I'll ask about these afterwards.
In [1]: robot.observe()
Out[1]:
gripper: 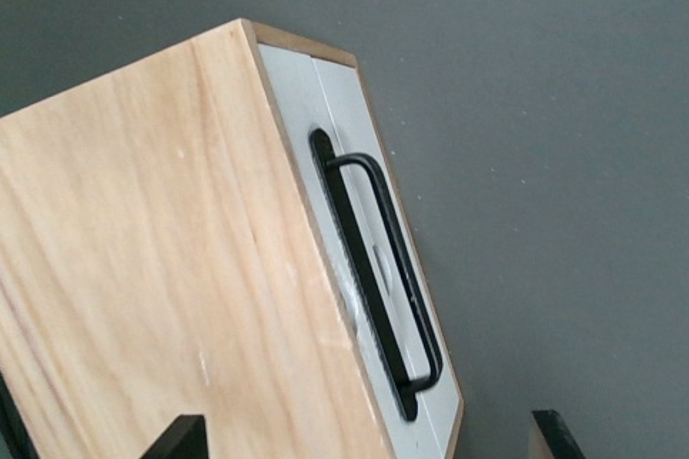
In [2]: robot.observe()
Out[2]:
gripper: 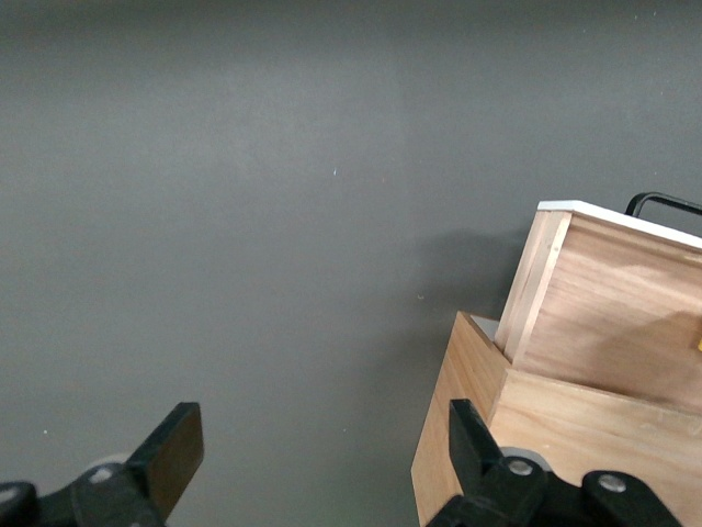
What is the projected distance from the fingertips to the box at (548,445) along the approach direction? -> Around 21.9cm.
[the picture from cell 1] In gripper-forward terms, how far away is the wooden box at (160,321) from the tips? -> Around 17.8cm.
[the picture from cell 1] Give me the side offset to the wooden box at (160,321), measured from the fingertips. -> 14.2cm to the left.
